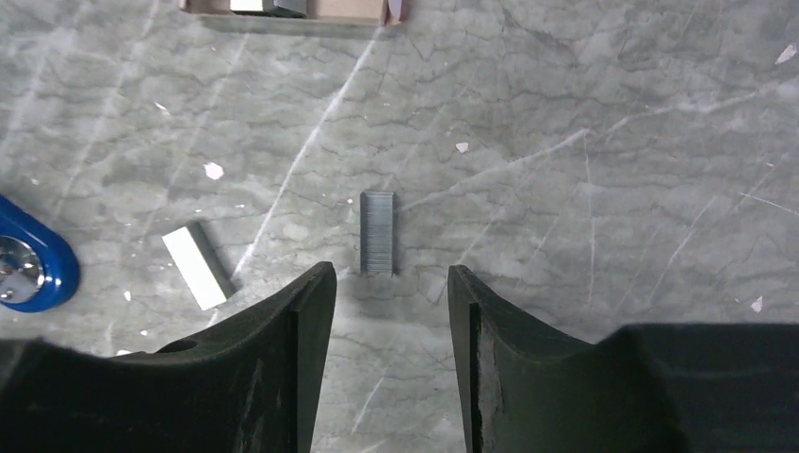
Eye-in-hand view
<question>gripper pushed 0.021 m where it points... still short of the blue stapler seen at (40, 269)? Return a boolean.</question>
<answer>false</answer>
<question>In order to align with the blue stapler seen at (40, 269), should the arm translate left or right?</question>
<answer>left</answer>
